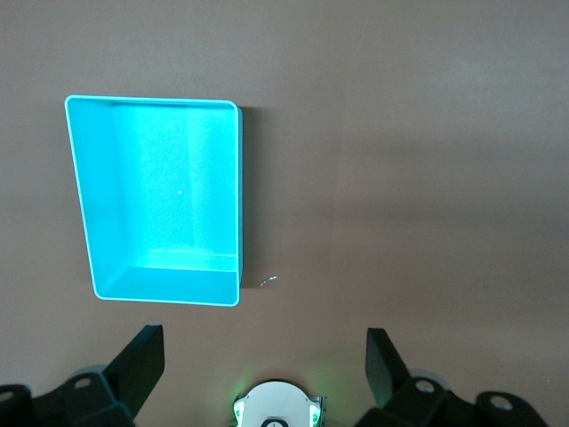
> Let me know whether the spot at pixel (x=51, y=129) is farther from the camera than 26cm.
Yes.
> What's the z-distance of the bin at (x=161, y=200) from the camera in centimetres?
61.7
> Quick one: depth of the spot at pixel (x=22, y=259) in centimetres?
66.2
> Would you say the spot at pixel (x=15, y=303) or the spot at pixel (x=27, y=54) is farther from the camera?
spot at pixel (x=15, y=303)
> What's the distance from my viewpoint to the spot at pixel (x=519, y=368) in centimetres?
71.5
